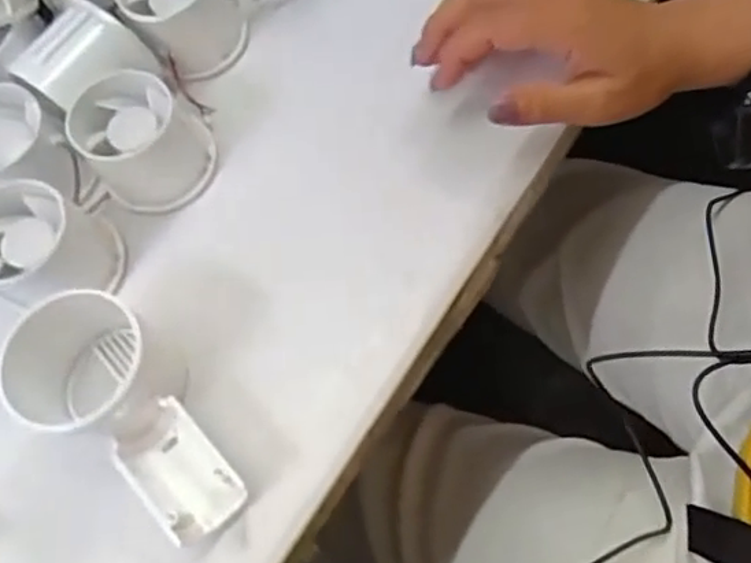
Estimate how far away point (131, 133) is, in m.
0.38
